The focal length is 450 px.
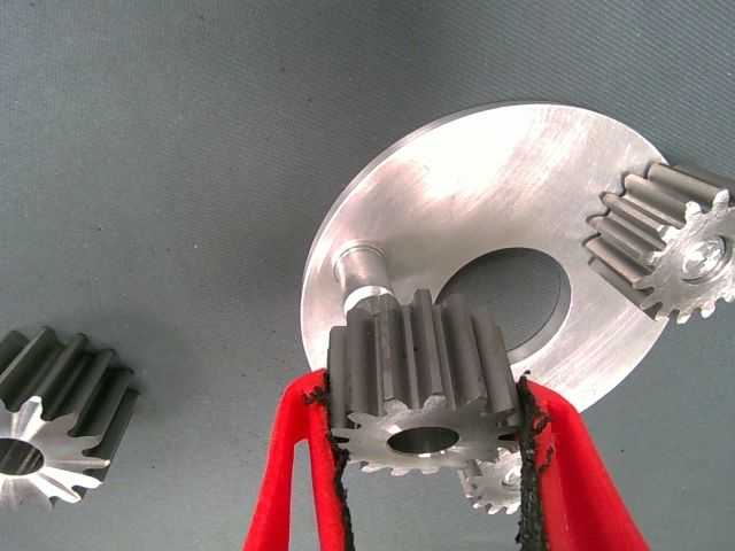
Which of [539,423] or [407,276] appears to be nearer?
[539,423]

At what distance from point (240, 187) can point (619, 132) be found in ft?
0.365

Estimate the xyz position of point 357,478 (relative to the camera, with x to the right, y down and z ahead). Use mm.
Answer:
(-8, 89, 202)

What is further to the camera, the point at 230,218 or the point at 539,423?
the point at 230,218

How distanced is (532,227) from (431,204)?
0.034 meters

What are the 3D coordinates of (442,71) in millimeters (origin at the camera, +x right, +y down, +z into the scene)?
(18, -57, 121)

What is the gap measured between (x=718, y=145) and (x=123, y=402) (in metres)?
0.214

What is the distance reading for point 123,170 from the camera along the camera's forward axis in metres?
0.122

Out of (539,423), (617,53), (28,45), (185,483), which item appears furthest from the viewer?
(185,483)

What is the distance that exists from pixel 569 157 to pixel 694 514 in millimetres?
263

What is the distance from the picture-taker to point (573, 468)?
7.3 cm

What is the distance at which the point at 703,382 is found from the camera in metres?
0.207

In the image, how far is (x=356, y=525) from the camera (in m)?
0.221

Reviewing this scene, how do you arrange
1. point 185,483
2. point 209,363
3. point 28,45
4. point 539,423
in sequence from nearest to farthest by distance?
point 539,423
point 28,45
point 209,363
point 185,483

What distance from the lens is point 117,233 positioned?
0.130 m

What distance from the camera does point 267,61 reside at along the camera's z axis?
114 mm

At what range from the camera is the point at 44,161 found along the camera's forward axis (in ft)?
0.384

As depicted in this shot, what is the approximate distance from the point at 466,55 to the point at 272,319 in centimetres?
10.0

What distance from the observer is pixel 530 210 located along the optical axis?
0.137m

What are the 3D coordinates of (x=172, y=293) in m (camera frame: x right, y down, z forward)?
(-0.064, 0.004, 0.142)

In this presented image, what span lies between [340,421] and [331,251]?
0.063 metres

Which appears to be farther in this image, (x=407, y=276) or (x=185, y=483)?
(x=185, y=483)

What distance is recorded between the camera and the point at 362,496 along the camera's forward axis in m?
0.211
